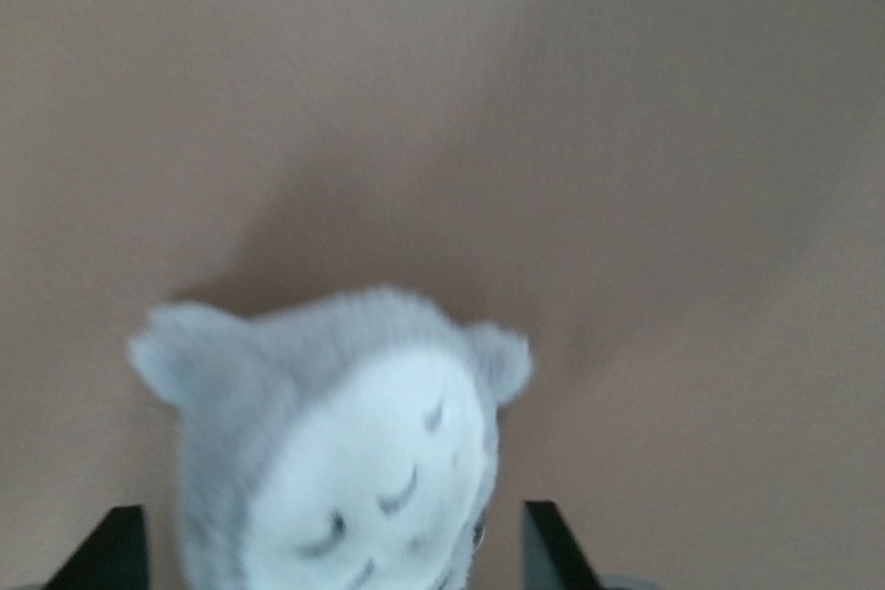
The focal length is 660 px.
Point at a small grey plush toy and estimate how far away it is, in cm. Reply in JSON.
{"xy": [338, 448], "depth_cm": 14.2}
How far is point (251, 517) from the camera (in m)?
0.137
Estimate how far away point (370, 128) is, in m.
0.187
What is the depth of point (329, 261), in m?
0.195
